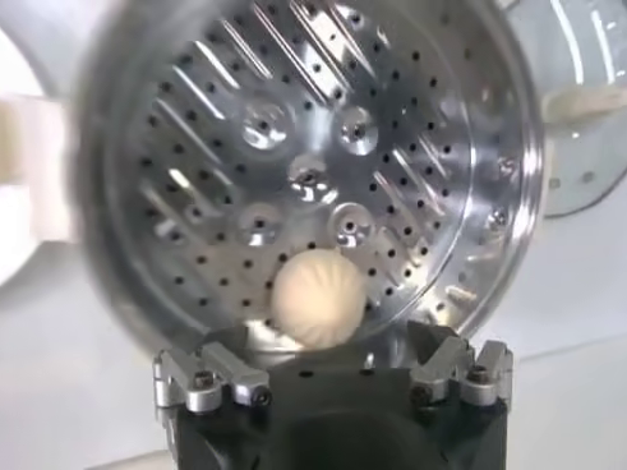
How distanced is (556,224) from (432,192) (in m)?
0.335

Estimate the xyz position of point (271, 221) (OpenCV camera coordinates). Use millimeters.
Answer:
(-32, -10, 322)

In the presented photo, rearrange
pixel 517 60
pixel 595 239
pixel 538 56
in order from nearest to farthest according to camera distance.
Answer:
pixel 517 60
pixel 538 56
pixel 595 239

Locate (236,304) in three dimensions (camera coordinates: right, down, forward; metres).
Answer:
(-0.060, 0.055, 0.331)

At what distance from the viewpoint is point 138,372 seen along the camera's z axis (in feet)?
1.551

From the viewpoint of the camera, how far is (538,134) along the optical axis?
0.287 metres

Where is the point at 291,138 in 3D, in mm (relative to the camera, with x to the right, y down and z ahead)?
(-16, -71, 314)

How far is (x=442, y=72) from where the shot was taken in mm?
334

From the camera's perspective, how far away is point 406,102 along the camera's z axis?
0.334 m

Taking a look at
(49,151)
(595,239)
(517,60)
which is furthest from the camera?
(595,239)

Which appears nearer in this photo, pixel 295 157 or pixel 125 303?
pixel 125 303

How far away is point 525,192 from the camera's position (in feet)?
0.975

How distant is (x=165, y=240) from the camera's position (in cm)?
31.1

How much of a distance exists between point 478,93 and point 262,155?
16.9cm

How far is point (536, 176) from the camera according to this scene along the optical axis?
29.4 centimetres

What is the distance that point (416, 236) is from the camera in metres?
0.360

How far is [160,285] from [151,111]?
0.125 m

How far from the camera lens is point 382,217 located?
1.137 feet

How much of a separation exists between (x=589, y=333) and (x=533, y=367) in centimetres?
13.7

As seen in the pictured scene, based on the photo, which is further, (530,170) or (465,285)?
(465,285)

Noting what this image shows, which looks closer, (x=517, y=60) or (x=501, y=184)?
(x=517, y=60)

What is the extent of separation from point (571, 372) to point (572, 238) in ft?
0.620

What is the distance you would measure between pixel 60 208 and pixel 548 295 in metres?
0.625
